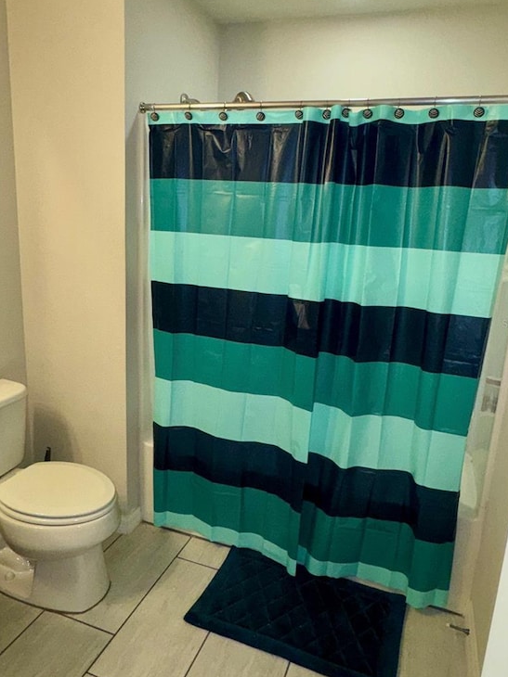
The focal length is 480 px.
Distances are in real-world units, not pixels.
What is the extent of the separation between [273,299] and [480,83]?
1.37 metres

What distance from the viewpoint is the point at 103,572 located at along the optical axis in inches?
72.0

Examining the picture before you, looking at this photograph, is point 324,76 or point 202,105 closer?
point 202,105

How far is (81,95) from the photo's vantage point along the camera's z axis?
1.79 m

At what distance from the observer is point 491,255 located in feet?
4.84

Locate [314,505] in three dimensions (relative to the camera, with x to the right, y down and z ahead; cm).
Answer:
(23, 65, 189)

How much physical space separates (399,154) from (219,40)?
1.39 metres

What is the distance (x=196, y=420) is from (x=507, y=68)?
199 centimetres

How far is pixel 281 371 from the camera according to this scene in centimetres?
183

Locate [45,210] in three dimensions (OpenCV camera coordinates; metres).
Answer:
(-0.86, -0.53, 1.97)

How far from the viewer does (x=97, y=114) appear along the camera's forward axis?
1782mm

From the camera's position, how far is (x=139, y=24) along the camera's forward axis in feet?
5.75

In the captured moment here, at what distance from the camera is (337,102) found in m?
1.54

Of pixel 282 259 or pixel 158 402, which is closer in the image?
pixel 282 259

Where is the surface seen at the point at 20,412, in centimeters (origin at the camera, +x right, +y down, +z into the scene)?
(-92, 29, 191)

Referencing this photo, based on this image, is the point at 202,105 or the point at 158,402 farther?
the point at 158,402

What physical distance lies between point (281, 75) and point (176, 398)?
5.38ft

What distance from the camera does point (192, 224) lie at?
181 cm

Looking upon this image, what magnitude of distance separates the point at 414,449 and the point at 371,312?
51 cm

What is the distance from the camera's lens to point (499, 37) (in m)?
2.00

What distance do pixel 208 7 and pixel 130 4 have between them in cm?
58
